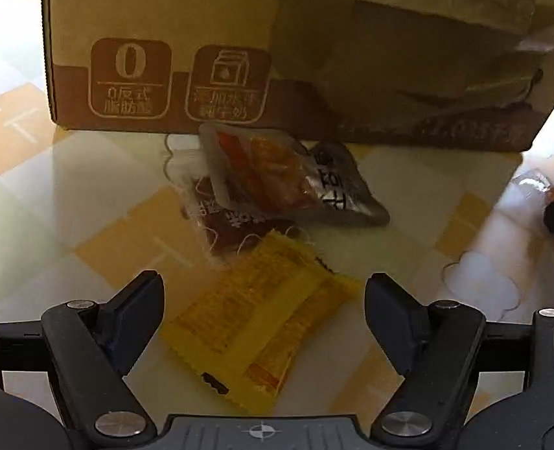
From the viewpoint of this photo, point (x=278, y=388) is 15 cm away.
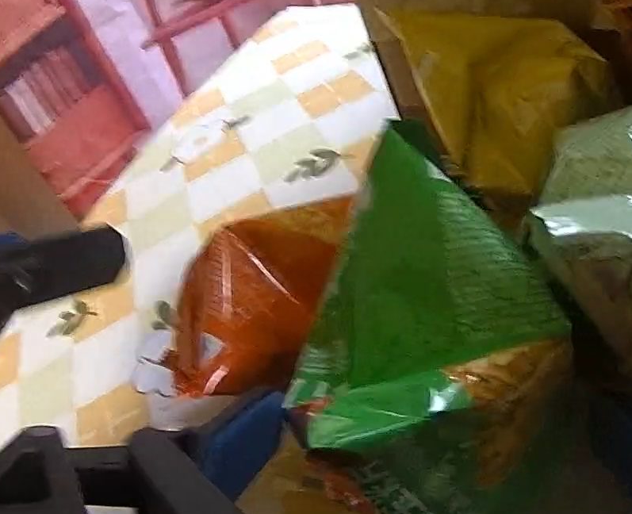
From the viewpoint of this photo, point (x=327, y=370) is 13 cm away.
